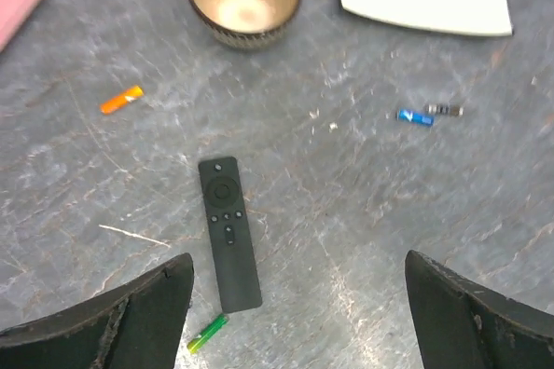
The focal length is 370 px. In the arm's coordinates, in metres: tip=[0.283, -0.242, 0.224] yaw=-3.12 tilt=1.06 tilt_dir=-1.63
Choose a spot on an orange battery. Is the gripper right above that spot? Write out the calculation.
Orange battery: at (131, 94)
Going straight down, the gripper lands at: (269, 277)
Offset right in the picture ≈ -0.141 m
Offset up in the picture ≈ 0.182 m
Picture right, in the arm's axes = (cos(yaw), sin(yaw)) = (cos(-3.12), sin(-3.12)) = (-1.000, -0.022)
Picture up, in the arm's axes = (-sin(yaw), cos(yaw)) = (0.022, -1.000)
Move = offset right × picture right + offset up × picture up = -0.141 × (-1.000, -0.022) + 0.182 × (0.022, -1.000) = (0.145, -0.179) m
Target = tip + move = (0.283, -0.242) + (0.145, -0.179) = (0.428, -0.421) m
Distance to move = √(0.145² + (-0.179)²) = 0.230 m
Lined up (within 0.02 m)? 0.230 ≥ 0.02, so no
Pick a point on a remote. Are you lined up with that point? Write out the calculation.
Remote: at (233, 252)
Going straight down, the gripper lands at: (269, 277)
Offset right in the picture ≈ -0.036 m
Offset up in the picture ≈ 0.023 m
Picture right, in the arm's axes = (cos(yaw), sin(yaw)) = (cos(-3.12), sin(-3.12)) = (-1.000, -0.022)
Picture up, in the arm's axes = (-sin(yaw), cos(yaw)) = (0.022, -1.000)
Move = offset right × picture right + offset up × picture up = -0.036 × (-1.000, -0.022) + 0.023 × (0.022, -1.000) = (0.037, -0.022) m
Target = tip + move = (0.283, -0.242) + (0.037, -0.022) = (0.320, -0.264) m
Distance to move = √(0.037² + (-0.022)²) = 0.043 m
Lined up (within 0.02 m)? 0.043 ≥ 0.02, so no
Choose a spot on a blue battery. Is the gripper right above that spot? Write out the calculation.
Blue battery: at (405, 115)
Going straight down, the gripper lands at: (269, 277)
Offset right in the picture ≈ 0.147 m
Offset up in the picture ≈ 0.176 m
Picture right, in the arm's axes = (cos(yaw), sin(yaw)) = (cos(-3.12), sin(-3.12)) = (-1.000, -0.022)
Picture up, in the arm's axes = (-sin(yaw), cos(yaw)) = (0.022, -1.000)
Move = offset right × picture right + offset up × picture up = 0.147 × (-1.000, -0.022) + 0.176 × (0.022, -1.000) = (-0.143, -0.179) m
Target = tip + move = (0.283, -0.242) + (-0.143, -0.179) = (0.140, -0.421) m
Distance to move = √((-0.143)² + (-0.179)²) = 0.229 m
Lined up (within 0.02 m)? 0.229 ≥ 0.02, so no
